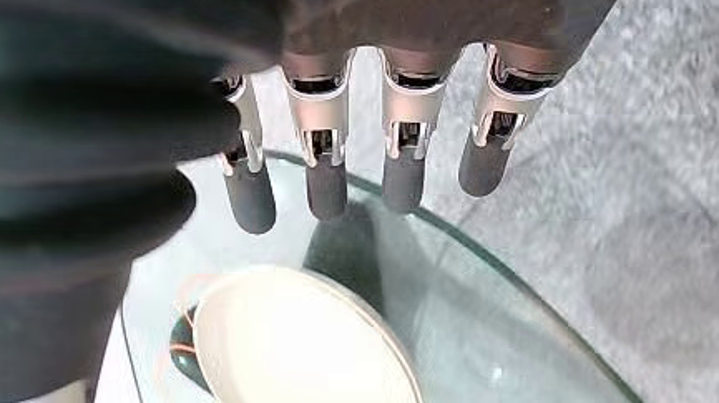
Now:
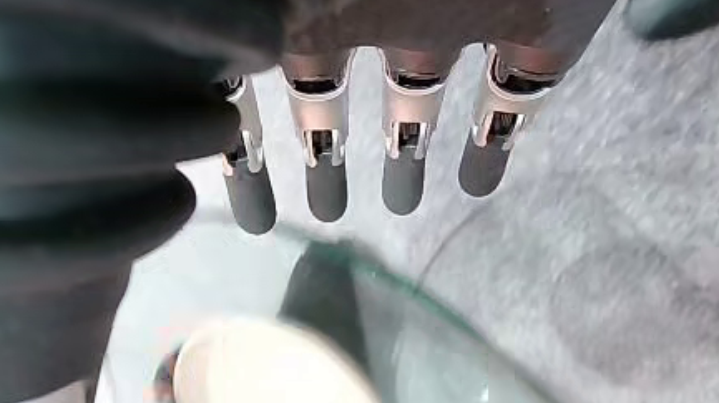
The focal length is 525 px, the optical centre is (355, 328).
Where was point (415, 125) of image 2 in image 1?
on the gripper
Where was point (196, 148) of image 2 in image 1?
on the gripper
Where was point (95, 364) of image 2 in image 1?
on the gripper
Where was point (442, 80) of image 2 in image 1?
on the gripper
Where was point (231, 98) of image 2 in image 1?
on the gripper
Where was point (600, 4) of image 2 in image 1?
on the gripper
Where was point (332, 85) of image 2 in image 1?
on the gripper
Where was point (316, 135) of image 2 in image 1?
on the gripper
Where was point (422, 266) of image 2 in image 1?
hidden
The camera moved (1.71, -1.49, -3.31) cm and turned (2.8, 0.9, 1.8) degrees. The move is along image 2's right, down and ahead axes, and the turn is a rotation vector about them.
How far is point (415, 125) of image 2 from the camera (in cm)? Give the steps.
In image 1: it moves with the camera, so can't triangulate
Estimated depth ≈ 13.2 cm
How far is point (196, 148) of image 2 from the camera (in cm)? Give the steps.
In image 1: it moves with the camera, so can't triangulate
Estimated depth ≈ 6.1 cm
